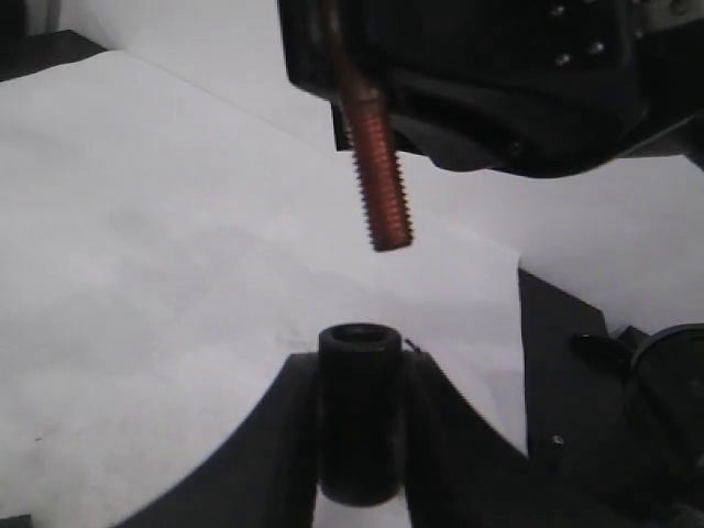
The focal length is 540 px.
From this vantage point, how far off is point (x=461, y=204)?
68.7 centimeters
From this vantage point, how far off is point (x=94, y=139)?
51.5 centimeters
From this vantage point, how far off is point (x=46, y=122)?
50.7 centimeters
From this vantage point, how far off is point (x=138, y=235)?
44.6 centimeters
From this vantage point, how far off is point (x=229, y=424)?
35.4 centimeters
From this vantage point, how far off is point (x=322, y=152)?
66.0 centimeters
